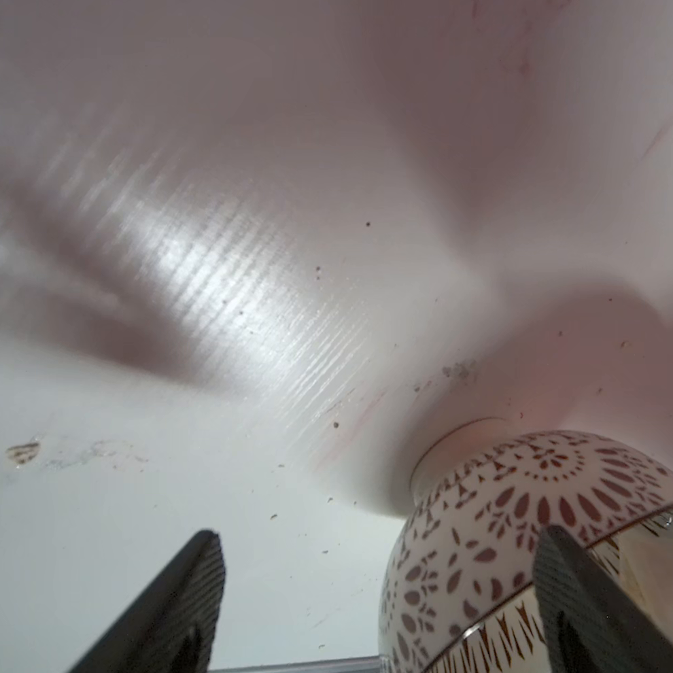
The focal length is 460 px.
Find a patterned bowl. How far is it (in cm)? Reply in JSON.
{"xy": [436, 645], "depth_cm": 10.8}
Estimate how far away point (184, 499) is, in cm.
13.4
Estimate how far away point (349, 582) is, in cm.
20.4
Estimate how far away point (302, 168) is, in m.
0.093
